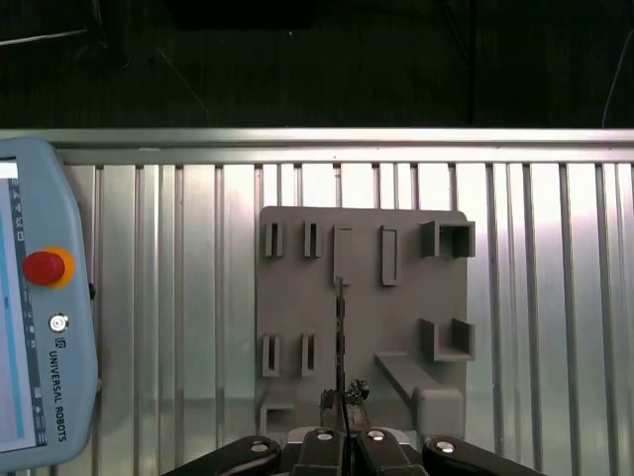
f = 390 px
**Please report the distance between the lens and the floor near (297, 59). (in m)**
Close to 1.195 m.

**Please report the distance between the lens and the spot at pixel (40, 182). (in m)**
Close to 0.348 m.

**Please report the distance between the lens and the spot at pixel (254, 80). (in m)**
Close to 1.187 m.

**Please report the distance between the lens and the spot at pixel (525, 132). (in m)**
Close to 0.405 m.

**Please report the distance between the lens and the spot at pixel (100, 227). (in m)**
Close to 0.386 m.

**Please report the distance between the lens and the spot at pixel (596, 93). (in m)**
Close to 1.247 m.

